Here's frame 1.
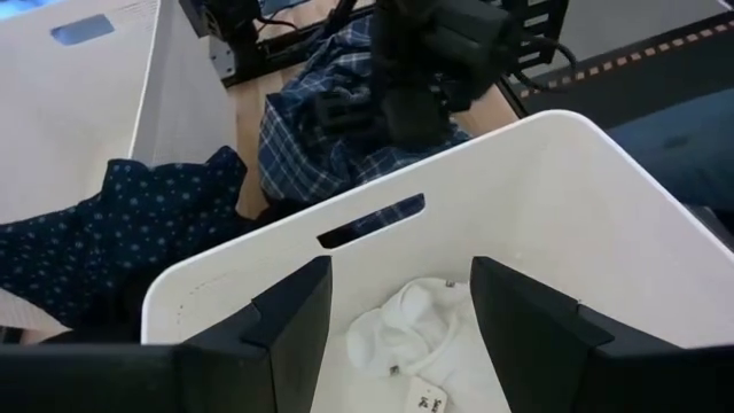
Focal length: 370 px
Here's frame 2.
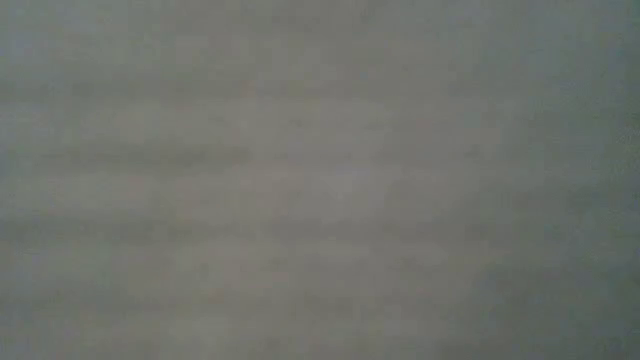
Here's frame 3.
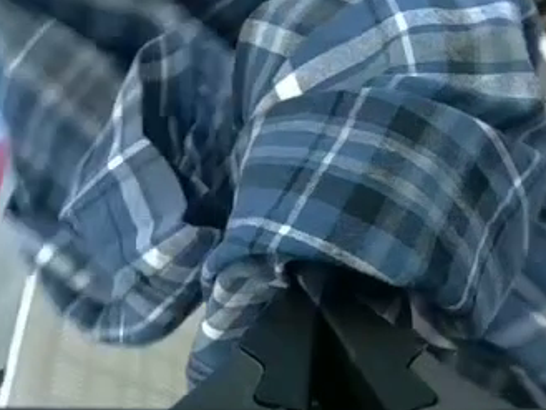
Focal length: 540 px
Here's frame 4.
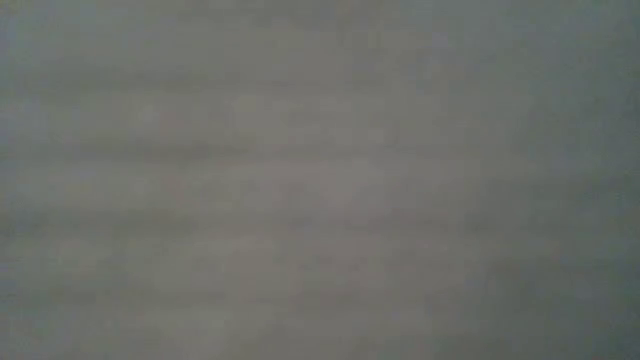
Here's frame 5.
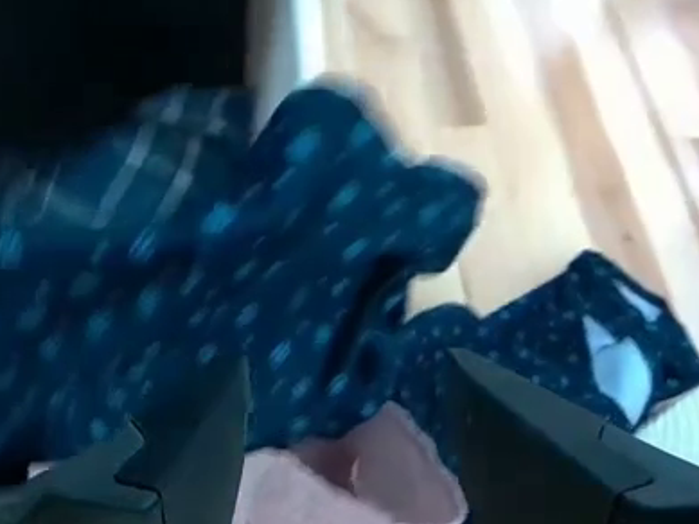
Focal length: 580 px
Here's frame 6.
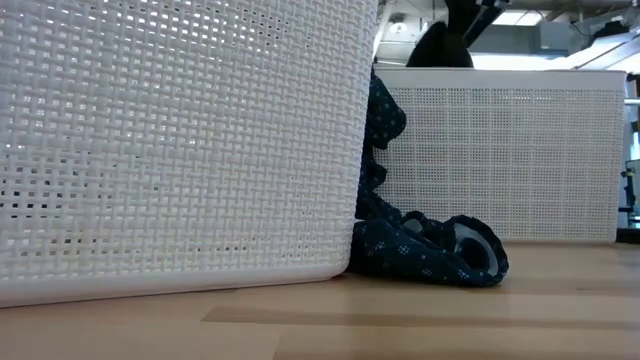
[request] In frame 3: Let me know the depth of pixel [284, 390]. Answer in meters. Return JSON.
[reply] {"estimate_m": 0.061}
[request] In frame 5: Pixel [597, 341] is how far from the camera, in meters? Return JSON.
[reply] {"estimate_m": 0.341}
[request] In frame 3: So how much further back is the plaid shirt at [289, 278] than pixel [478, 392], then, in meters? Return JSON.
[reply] {"estimate_m": 0.039}
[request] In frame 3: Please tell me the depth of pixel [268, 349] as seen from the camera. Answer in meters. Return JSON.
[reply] {"estimate_m": 0.072}
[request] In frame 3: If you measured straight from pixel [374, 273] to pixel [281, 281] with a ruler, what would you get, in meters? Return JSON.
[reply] {"estimate_m": 0.018}
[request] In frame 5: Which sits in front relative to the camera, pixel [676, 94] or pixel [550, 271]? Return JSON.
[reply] {"estimate": "pixel [550, 271]"}
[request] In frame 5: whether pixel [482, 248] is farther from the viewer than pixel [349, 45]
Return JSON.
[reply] {"estimate": false}
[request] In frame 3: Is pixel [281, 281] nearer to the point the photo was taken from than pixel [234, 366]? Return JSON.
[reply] {"estimate": false}
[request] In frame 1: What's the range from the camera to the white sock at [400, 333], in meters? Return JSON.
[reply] {"estimate_m": 0.342}
